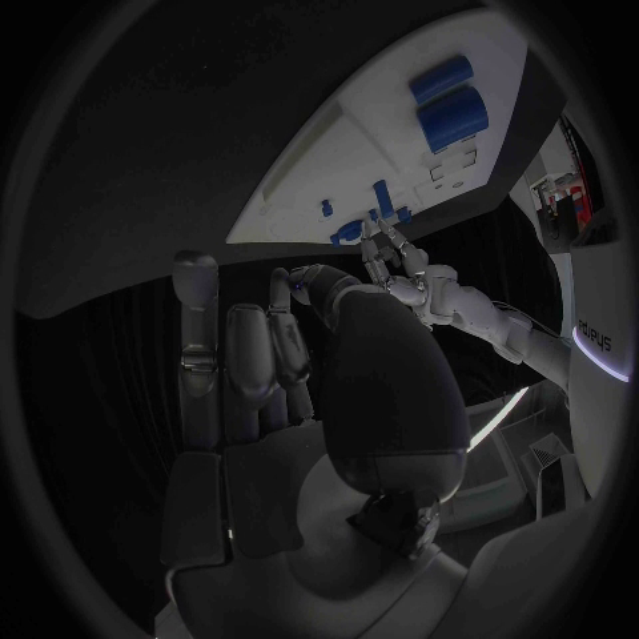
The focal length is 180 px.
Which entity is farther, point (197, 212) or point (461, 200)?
point (461, 200)

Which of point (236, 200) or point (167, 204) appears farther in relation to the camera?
point (236, 200)

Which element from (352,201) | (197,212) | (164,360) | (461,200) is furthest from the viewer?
(164,360)

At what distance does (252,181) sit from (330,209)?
0.307ft

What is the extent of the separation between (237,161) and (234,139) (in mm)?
23

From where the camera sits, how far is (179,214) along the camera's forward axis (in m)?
0.142

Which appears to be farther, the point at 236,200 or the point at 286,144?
the point at 236,200

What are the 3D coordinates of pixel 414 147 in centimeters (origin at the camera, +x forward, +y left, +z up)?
(14.6, -11.1, 15.3)

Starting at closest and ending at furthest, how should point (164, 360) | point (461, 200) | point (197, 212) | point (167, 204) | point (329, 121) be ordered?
point (329, 121), point (167, 204), point (197, 212), point (461, 200), point (164, 360)

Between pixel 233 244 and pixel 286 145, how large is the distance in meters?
0.170

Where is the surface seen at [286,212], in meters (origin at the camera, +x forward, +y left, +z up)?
(0.222, 0.037, 0.114)

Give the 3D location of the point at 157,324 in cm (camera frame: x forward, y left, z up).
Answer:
(71.9, 81.3, -2.2)

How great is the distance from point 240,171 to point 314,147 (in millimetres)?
71

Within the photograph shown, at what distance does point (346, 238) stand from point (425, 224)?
34.2 centimetres

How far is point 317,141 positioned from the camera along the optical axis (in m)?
0.109

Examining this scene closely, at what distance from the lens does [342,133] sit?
0.107 m

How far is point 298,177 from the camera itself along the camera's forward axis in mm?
143

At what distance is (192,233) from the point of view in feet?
0.603

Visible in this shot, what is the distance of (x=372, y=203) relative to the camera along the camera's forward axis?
0.832 ft

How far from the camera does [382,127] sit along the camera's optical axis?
11.8 centimetres

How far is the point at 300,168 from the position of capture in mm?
131

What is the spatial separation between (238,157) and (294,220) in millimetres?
139

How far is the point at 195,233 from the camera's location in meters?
0.186
